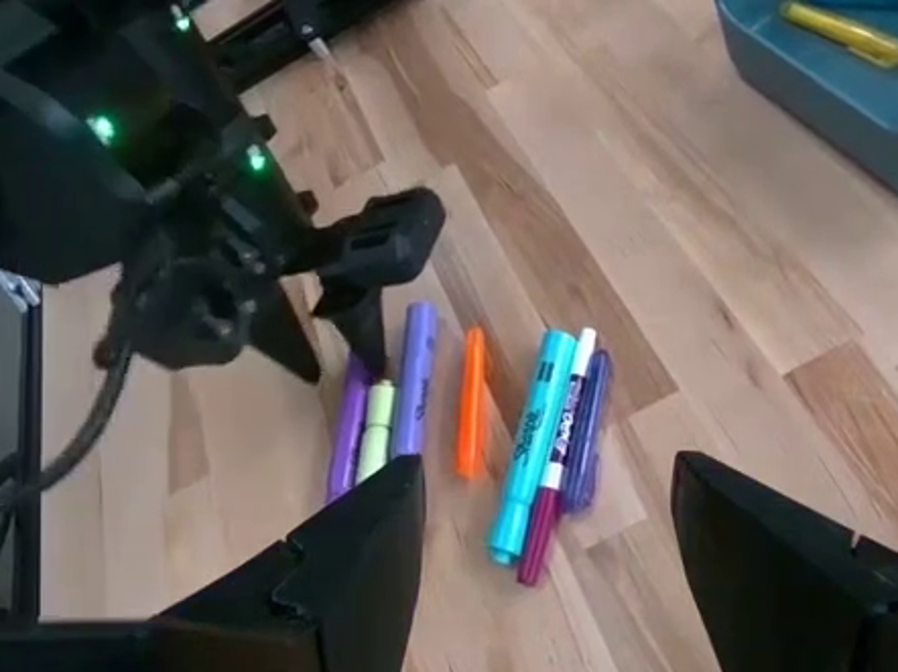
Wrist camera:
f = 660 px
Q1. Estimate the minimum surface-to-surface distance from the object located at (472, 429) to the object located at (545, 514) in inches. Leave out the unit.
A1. 1.5

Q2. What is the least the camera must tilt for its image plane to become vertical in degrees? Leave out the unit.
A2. 52

